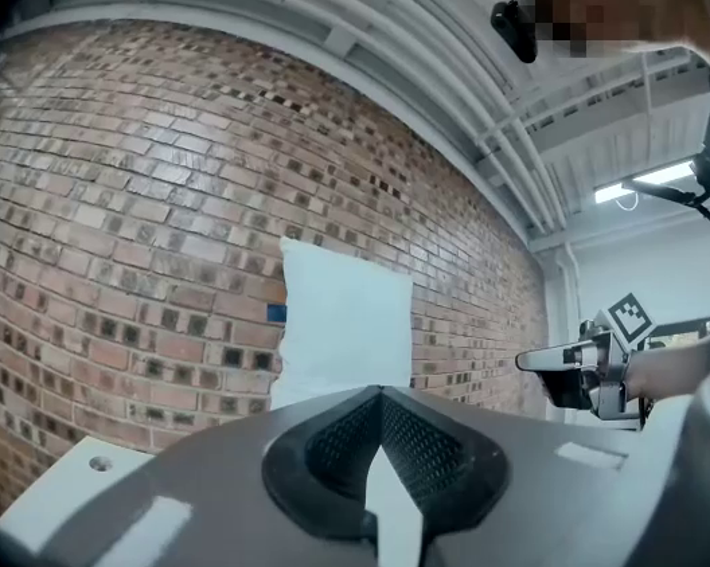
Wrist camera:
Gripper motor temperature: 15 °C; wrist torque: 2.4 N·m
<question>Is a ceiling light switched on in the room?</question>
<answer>Yes, it is on.</answer>
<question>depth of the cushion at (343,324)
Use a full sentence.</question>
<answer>The distance from the camera to the cushion at (343,324) comes out to 453 mm.</answer>
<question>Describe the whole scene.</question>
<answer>A black gripper is in the foreground, with a white, pillow-like object beyond it in front of a brick wall. On the right, a person's arm is next to another gripper-like device carrying a black-and-white marker. Pipes and a bright light run along the white ceiling.</answer>
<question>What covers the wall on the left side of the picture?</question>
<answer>Bricks</answer>
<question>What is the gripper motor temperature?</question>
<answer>15 °C</answer>
